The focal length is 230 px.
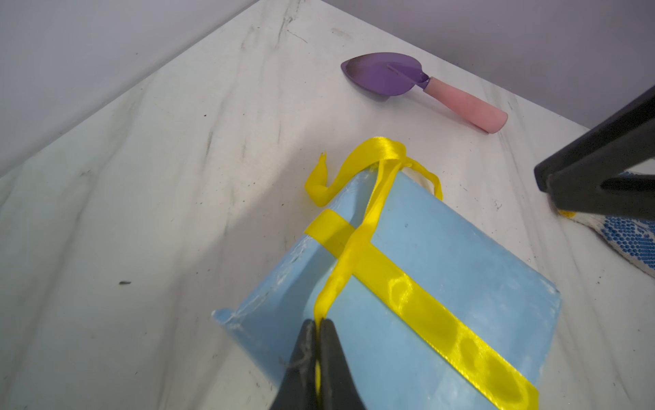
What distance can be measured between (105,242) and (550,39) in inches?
22.84

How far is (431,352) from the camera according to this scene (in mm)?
109

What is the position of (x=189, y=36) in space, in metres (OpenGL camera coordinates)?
(-0.183, 0.213, -0.316)

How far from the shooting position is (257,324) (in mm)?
104

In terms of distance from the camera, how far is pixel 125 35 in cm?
25.7

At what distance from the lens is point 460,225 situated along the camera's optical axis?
0.14 metres

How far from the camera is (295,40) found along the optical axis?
0.33 metres

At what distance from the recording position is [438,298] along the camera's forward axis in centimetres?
11.8

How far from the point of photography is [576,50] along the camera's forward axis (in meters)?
0.33

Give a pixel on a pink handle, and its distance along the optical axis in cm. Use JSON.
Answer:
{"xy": [468, 106], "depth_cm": 27.5}

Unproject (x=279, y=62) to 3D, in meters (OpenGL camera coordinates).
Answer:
(-0.056, 0.171, -0.302)

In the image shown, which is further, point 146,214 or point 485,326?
point 146,214

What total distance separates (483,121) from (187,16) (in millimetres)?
402

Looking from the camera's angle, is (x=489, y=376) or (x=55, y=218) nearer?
(x=489, y=376)

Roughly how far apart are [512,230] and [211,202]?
0.982ft

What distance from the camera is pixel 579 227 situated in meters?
0.25

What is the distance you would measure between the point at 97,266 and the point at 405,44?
446mm

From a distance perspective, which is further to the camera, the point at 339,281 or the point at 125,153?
the point at 125,153
